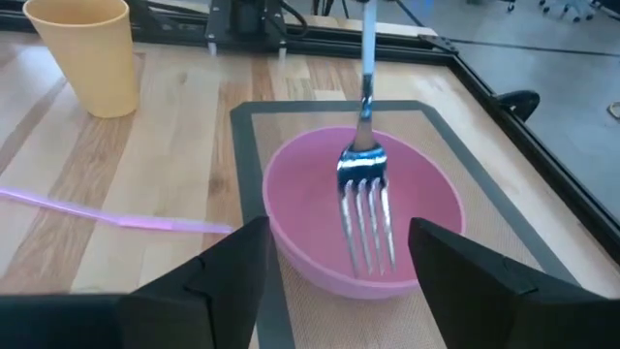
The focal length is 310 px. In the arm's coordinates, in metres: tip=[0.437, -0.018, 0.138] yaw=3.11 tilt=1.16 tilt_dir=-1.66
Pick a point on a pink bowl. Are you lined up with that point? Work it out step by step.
Pink bowl: pixel (310, 194)
Going straight down, the gripper lands: below the picture
Offset right in the picture ≈ 0.005 m
Offset up in the picture ≈ 0.122 m
Picture right, in the arm's axes = (cos(yaw), sin(yaw)) = (cos(3.11), sin(3.11)) = (-1.000, 0.032)
Picture up, in the arm's axes = (-sin(yaw), cos(yaw)) = (-0.032, -1.000)
Move = offset right * picture right + offset up * picture up = 0.005 * (-1.000, 0.032) + 0.122 * (-0.032, -1.000) = (-0.009, -0.122) m
New position = tip + move = (0.437, -0.018) + (-0.009, -0.122) = (0.428, -0.140) m
Length of the move = sqrt((-0.009)^2 + (-0.122)^2) = 0.122 m
Lined up (within 0.02 m)? 0.122 >= 0.02, so no
